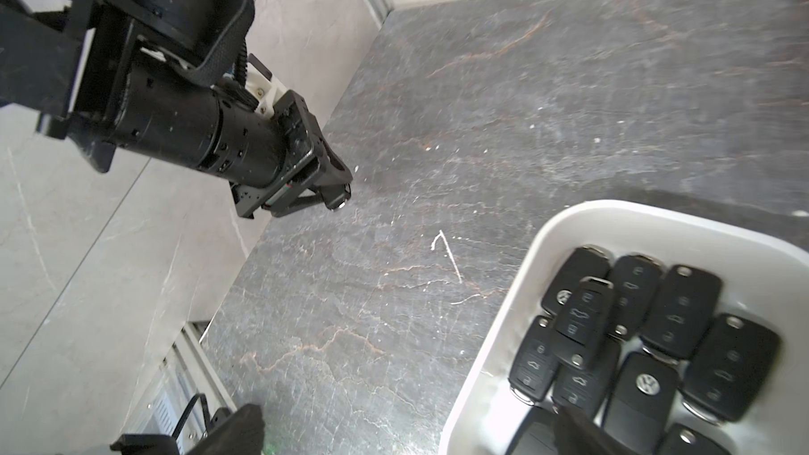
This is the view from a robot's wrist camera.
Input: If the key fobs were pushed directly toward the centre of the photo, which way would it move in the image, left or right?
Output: Left.
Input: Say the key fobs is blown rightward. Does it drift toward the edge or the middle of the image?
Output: The edge.
